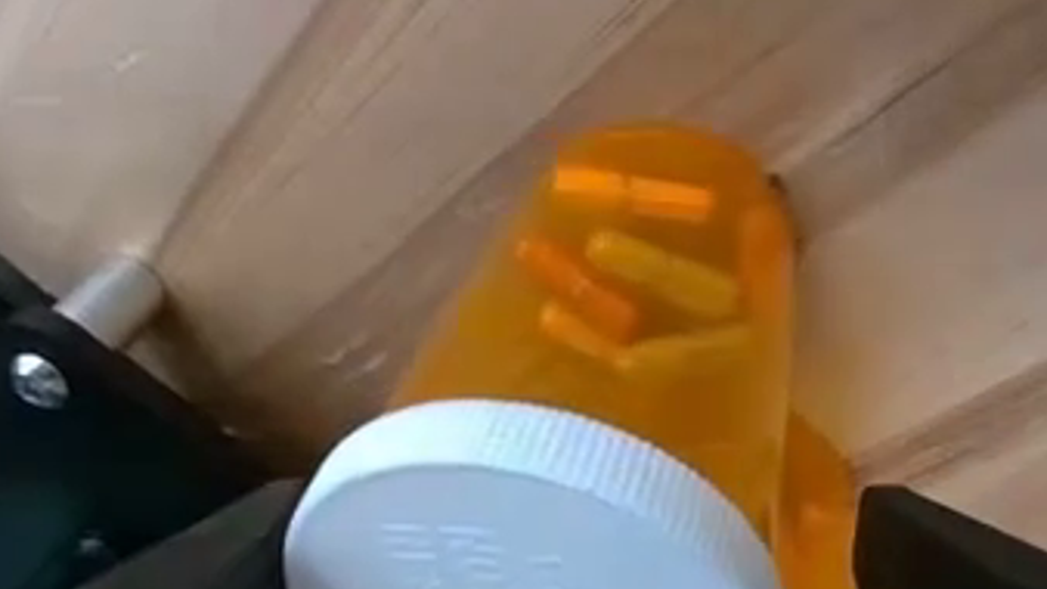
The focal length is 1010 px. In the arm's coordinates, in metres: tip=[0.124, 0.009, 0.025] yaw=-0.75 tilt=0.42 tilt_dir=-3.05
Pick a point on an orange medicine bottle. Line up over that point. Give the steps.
Orange medicine bottle: at (540, 587)
Spot straight below the gripper: (607, 533)
Offset right in the picture ≈ -0.002 m
Offset up in the picture ≈ 0.014 m, ignoring height (the point only appears below the landing spot because of the viewpoint)
Picture right, in the arm's axes = (cos(yaw), sin(yaw)) = (cos(-0.75), sin(-0.75)) = (0.732, -0.682)
Picture up, in the arm's axes = (-sin(yaw), cos(yaw)) = (0.682, 0.732)
Move = offset right × picture right + offset up × picture up = -0.002 × (0.732, -0.682) + 0.014 × (0.682, 0.732) = (0.008, 0.012) m
Goal = tip + move = (0.124, 0.009) + (0.008, 0.012) = (0.132, 0.021) m
Length of the move = √(0.008² + 0.012²) = 0.014 m
Lined up already (within 0.02 m)? 0.014 < 0.02, so yes
